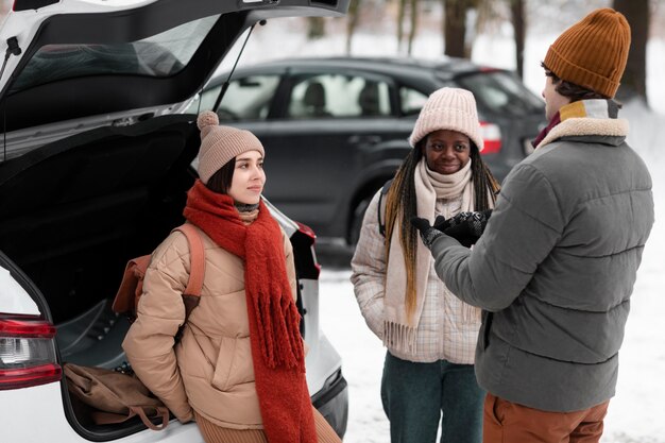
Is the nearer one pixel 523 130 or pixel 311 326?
pixel 311 326

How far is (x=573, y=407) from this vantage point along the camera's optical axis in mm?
2637

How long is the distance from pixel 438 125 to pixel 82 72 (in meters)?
1.20

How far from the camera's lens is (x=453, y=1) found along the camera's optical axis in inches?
551

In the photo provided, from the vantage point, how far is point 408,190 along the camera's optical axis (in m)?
3.33

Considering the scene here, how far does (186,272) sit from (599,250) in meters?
1.18

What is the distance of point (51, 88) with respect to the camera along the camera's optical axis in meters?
3.16

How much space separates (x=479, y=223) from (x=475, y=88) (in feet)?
16.0

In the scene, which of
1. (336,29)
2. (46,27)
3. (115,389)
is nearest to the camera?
(46,27)

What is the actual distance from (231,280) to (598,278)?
1075 mm

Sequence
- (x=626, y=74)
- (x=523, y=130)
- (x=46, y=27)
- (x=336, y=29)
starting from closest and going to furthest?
(x=46, y=27), (x=523, y=130), (x=626, y=74), (x=336, y=29)

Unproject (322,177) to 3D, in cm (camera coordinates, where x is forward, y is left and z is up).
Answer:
(775, 8, 35)

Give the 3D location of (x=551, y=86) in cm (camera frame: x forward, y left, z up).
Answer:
(270, -61, 38)

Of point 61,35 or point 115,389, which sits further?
point 115,389

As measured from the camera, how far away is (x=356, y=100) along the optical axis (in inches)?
308

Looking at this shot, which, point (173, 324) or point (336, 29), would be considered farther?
point (336, 29)

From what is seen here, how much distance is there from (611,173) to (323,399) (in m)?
1.34

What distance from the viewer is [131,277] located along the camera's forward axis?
3098 millimetres

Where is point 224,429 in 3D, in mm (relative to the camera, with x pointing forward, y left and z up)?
(2920, 325, -628)

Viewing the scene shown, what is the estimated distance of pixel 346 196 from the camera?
302 inches

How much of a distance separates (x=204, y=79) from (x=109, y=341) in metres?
1.09

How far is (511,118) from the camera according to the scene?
7551mm

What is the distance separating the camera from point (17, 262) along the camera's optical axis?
3.57 meters
